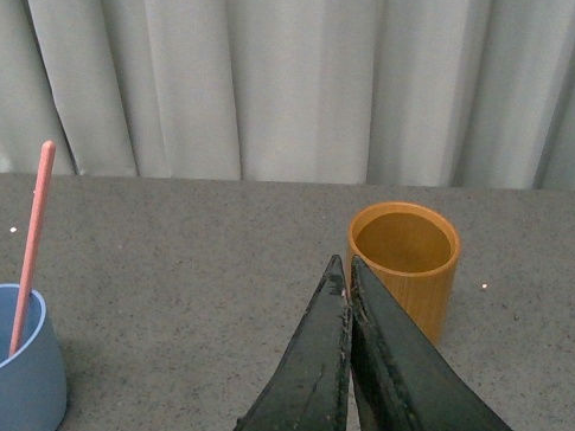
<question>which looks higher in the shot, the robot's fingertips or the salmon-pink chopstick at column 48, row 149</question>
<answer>the salmon-pink chopstick at column 48, row 149</answer>
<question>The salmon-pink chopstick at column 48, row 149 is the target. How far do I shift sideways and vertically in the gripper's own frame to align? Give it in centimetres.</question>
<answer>left: 14.4 / down: 5.4</answer>
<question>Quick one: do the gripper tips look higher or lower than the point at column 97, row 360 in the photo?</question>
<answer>higher</answer>
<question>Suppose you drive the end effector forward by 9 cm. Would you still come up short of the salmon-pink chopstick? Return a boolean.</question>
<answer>true</answer>
